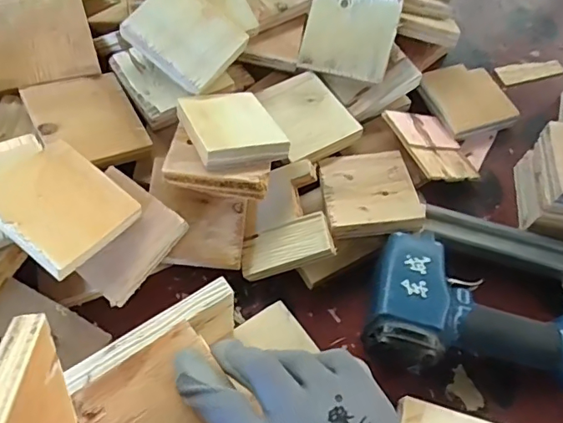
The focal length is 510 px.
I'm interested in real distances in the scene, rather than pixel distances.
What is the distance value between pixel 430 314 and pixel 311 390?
0.484 feet

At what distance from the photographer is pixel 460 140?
563 mm

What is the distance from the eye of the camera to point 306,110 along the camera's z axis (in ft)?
1.661

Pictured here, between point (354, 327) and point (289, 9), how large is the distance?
0.341 meters

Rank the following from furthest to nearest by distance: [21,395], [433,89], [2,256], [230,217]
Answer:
[433,89] → [230,217] → [2,256] → [21,395]

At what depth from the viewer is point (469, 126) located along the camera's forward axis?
0.544m

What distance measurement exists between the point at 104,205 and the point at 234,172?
0.105 metres

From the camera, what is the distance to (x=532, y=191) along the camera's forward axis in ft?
1.649

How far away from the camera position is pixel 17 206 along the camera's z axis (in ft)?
1.227

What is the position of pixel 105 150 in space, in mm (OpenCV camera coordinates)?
(-151, -52, 438)

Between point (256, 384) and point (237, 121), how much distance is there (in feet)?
0.783

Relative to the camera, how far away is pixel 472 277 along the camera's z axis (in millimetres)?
471

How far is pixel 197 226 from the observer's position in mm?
434

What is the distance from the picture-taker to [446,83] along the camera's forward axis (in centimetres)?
58.1

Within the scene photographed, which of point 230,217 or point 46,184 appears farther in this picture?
point 230,217

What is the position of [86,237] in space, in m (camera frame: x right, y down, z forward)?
(-0.145, 0.020, 0.375)

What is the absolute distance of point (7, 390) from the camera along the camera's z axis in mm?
206

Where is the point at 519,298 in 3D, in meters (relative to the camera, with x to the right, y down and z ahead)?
(0.219, 0.081, 0.466)

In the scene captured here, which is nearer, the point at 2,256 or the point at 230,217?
the point at 2,256

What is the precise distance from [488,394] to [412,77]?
31.0cm

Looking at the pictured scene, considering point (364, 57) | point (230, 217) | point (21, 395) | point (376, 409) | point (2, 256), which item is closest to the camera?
point (21, 395)
